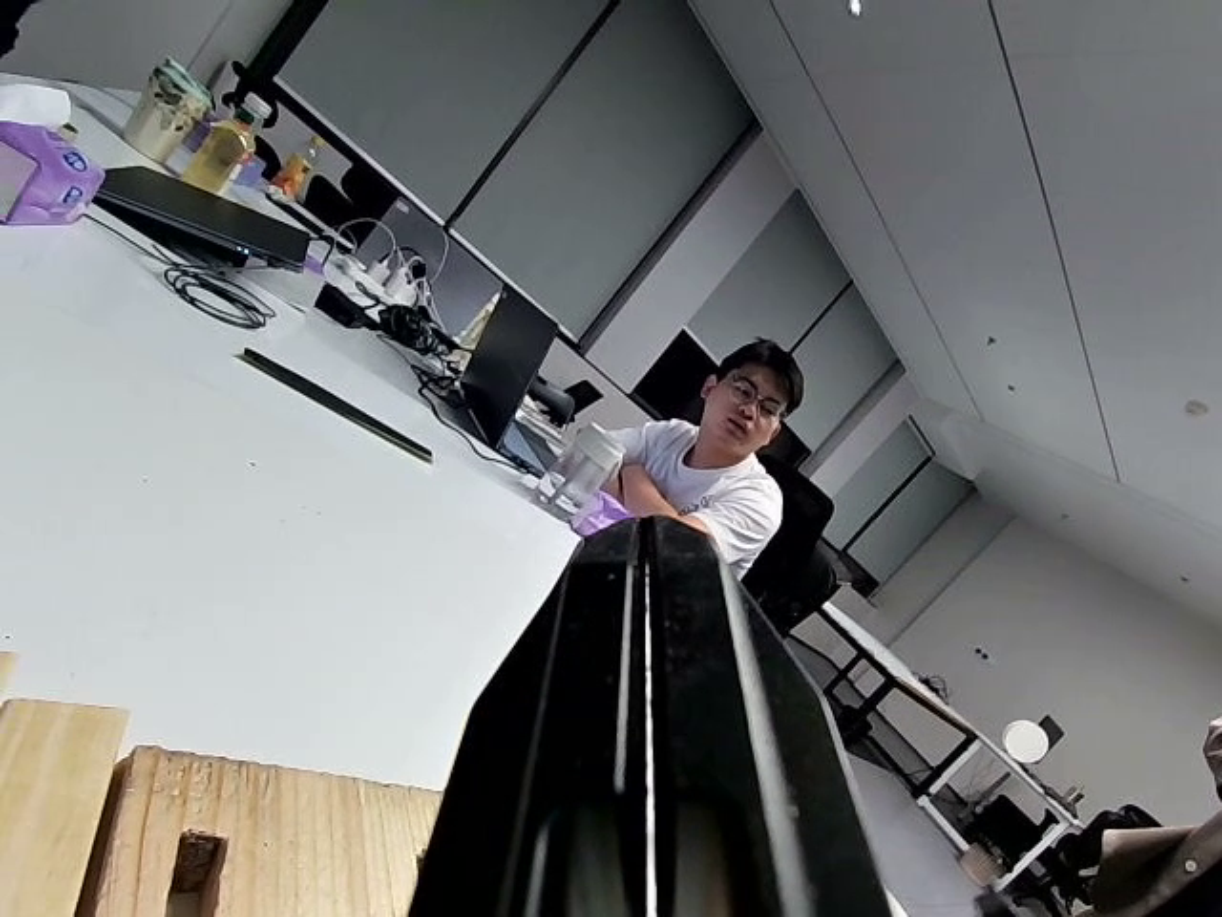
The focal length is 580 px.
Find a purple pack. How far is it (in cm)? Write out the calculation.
Location: (48, 180)
Edge pixels: (52, 132), (52, 224)
Span in the image = 224 - 132 = 92 px
Real span ≈ 7.5 cm
Distance from the camera = focal length * real span / span in the image = 580 * 7.5 / 92 = 47.3 cm
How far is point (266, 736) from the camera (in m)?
0.264
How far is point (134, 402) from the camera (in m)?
0.400
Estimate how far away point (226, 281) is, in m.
0.731
